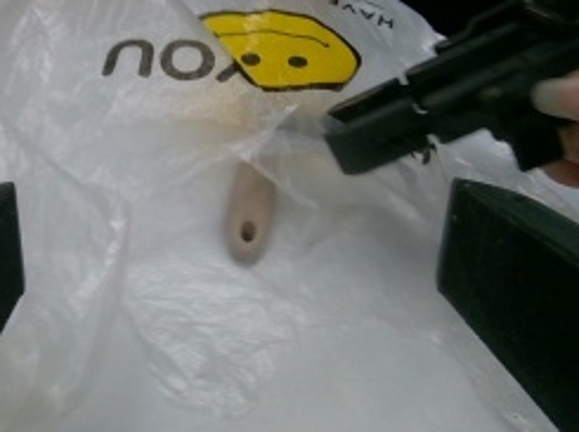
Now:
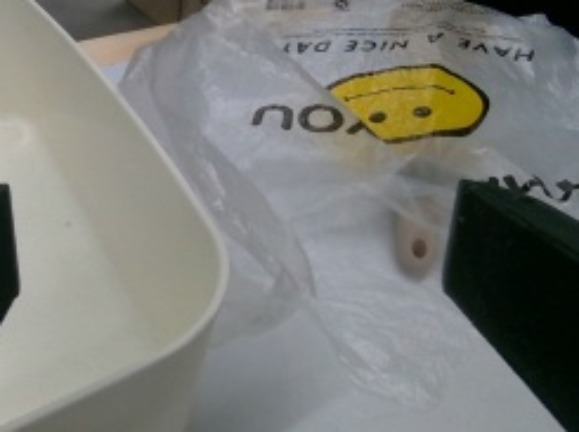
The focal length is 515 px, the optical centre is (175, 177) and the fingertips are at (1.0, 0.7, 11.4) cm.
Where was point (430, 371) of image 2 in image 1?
[249, 370]
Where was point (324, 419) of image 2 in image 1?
out of view
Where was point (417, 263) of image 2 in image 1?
[245, 247]
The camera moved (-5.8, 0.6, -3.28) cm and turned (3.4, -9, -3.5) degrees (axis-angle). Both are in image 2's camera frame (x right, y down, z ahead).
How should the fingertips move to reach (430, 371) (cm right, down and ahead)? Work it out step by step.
Match in image 1: (249, 370)
Lens distortion: small
Corrected for the turn = (249, 370) rotated by (-3.4, 9, 3.5) degrees = (323, 420)
Disparity in x = 323 - 430 = -107 px
Pixels from centre = 323 - 175 = 148 px
Depth = (focal length · move right - pixels from centre · move ahead) / disparity = (515 · (-5.8) - 148 · (-3.28)) / (-107) = (-2987 - (-485.44)) / (-107) = -2501.56 / (-107) = 23.4 cm
Right of the camera = (x - centre x) · depth / focal length = (430 - 175) · 23.4 / 515 = 11.6 cm
Down from the camera = (y - centre y) · depth / focal length = (371 - 177) · 23.4 / 515 = 8.8 cm
From the fingertips = (right, down, depth) - fingertips = (11.6, 8.8, 23.4) - (1.0, 0.7, 11.4) = (10.6, 8.1, 12.0) cm
Between the fingers? no
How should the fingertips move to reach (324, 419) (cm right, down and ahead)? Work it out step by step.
Match in image 1: out of view, so can't triangulate
Depth ≈ 21.2 cm
Right of the camera = (x - centre x) · depth / focal length = (324 - 175) · 21.2 / 515 = 6.1 cm
Down from the camera = (y - centre y) · depth / focal length = (419 - 177) · 21.2 / 515 = 10.0 cm
From the fingertips = (right, down, depth) - fingertips = (6.1, 10.0, 21.2) - (1.0, 0.7, 11.4) = (5.1, 9.3, 9.8) cm
Between the fingers? no
